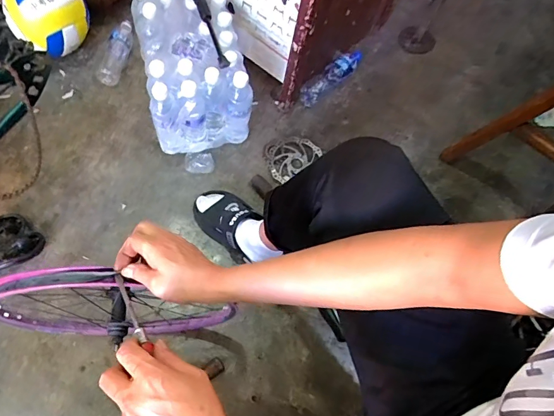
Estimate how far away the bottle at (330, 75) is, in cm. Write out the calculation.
Edges: (299, 101), (361, 51)
True size ≈ 22.4 cm
Size in the image = √((361 − 299)² + (101 − 51)²) = 80 px
Focal length ≈ 390 px
Depth = focal length × true size ÷ size in the image = 390 × 22.4 ÷ 80 = 109.2 cm
